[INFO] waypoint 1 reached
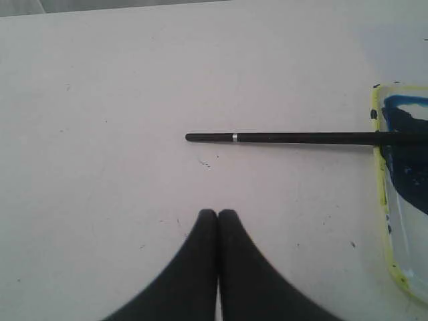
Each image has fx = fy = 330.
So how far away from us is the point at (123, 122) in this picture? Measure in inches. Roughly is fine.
15 inches.
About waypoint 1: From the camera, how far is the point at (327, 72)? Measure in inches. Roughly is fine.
17 inches.
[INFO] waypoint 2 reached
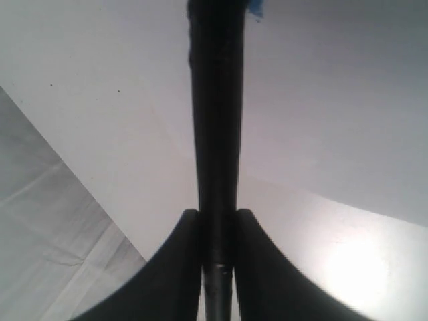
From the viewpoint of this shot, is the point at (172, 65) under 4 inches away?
No.
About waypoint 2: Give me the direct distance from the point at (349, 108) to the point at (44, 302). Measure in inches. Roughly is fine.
21 inches.
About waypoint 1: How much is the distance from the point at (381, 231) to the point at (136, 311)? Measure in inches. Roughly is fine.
9 inches.
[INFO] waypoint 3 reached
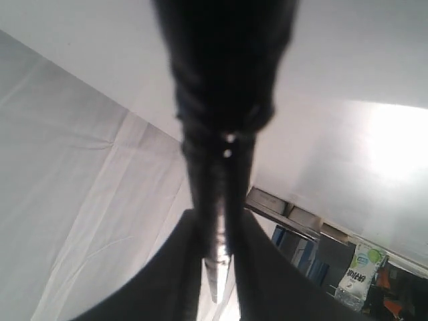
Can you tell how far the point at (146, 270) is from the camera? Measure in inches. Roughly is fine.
3 inches.
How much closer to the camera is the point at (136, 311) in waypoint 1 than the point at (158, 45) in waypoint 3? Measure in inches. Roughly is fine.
3 inches.
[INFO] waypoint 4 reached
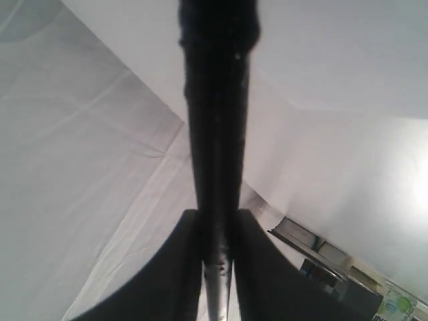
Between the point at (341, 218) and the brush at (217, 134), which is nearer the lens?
The brush at (217, 134).
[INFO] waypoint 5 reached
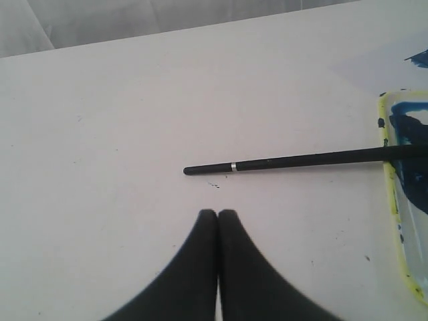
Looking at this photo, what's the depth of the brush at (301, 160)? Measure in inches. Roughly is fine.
13 inches.
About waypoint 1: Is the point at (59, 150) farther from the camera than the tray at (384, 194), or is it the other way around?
The point at (59, 150).
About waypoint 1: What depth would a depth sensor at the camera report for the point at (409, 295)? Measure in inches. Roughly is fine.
9 inches.
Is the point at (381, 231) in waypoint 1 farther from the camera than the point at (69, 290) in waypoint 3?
No.
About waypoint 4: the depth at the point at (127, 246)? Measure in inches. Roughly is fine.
25 inches.
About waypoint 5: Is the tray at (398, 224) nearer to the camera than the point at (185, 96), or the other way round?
The tray at (398, 224).
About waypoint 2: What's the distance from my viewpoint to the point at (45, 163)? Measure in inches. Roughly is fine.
17 inches.
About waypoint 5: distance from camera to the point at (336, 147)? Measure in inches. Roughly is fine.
13 inches.
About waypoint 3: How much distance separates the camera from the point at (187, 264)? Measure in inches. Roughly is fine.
3 inches.
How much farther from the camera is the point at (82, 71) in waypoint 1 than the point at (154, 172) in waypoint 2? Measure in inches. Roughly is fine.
10 inches.
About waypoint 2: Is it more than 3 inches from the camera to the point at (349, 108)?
Yes.
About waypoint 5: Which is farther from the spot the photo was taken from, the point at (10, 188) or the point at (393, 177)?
The point at (10, 188).
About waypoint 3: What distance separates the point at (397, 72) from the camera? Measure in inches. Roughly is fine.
3 inches.
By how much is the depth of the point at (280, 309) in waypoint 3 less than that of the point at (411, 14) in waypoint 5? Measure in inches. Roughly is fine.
19 inches.
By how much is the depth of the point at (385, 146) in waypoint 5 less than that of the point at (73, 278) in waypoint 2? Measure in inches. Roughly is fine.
8 inches.
